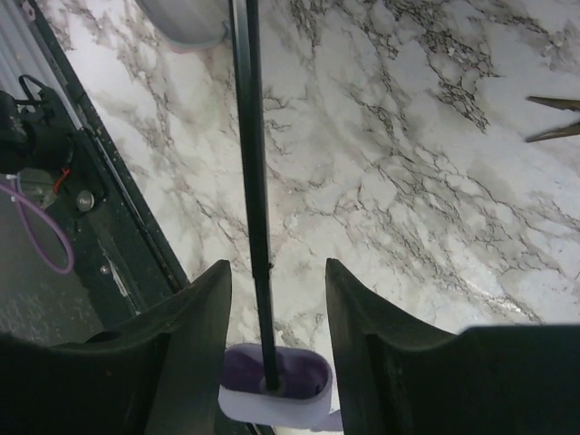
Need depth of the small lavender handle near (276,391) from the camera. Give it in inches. 6.3 inches
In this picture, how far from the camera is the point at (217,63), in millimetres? 446 millimetres
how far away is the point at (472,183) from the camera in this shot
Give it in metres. 0.359 metres
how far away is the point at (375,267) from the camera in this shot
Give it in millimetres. 387 millimetres
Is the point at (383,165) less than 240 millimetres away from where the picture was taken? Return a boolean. false
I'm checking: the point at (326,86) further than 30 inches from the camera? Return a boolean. false
